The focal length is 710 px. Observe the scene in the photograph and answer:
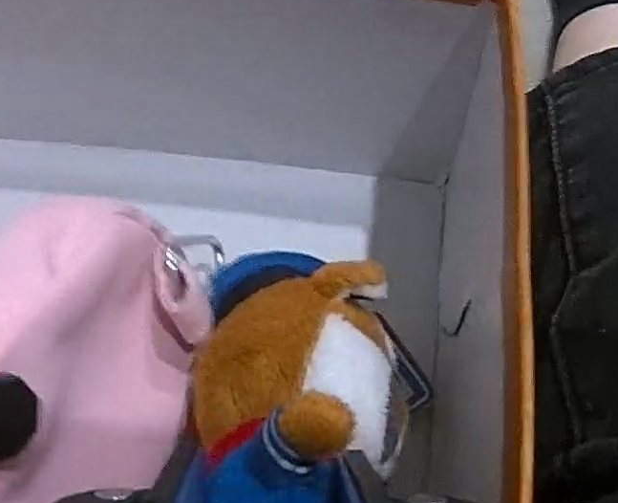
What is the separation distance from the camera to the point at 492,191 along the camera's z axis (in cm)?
18.5

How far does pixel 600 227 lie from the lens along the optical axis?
22.2cm

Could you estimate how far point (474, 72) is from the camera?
219mm

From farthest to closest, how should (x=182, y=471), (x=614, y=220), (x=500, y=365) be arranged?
(x=614, y=220)
(x=500, y=365)
(x=182, y=471)

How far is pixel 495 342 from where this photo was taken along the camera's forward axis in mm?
162

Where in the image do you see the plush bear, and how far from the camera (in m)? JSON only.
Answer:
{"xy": [312, 359], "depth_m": 0.143}

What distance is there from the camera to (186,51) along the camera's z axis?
0.724 feet

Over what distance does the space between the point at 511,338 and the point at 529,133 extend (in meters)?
0.149

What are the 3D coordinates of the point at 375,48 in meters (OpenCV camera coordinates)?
(0.021, -0.062, 0.213)

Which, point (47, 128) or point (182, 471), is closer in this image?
point (182, 471)

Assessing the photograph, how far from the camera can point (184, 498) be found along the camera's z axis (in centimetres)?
10.2

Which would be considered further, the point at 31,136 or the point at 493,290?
the point at 31,136

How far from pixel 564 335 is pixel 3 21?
0.205m

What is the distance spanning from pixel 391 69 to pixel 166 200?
0.317 ft

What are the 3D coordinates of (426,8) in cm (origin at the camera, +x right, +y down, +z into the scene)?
(3.5, -7.2, 20.1)

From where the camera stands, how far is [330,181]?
0.860 ft

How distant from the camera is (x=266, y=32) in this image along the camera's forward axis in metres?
0.211

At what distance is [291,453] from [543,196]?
0.531 feet
